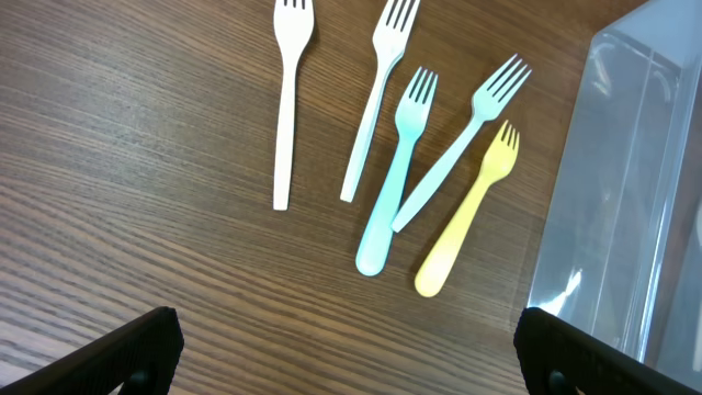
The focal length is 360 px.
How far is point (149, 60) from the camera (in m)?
0.23
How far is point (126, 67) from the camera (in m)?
0.23
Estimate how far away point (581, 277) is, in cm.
31.0
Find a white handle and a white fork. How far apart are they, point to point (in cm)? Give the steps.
White handle: pixel (364, 136), depth ≈ 26.3 cm
White fork: pixel (301, 29), depth ≈ 24.8 cm
Difference across the image ≈ 8.6 cm
Depth difference = 26.3 − 24.8 = 1.5 cm
Distance = √(difference across the image² + depth difference²) = √(8.6² + 1.5²) = 8.7 cm
